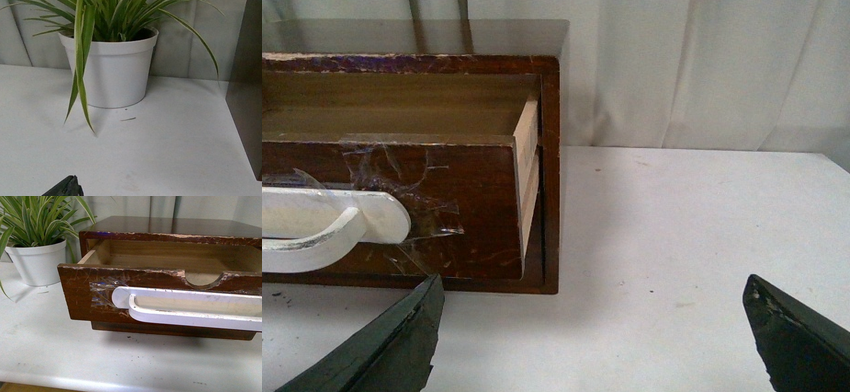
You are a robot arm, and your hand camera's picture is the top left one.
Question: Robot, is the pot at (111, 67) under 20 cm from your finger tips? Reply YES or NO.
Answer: NO

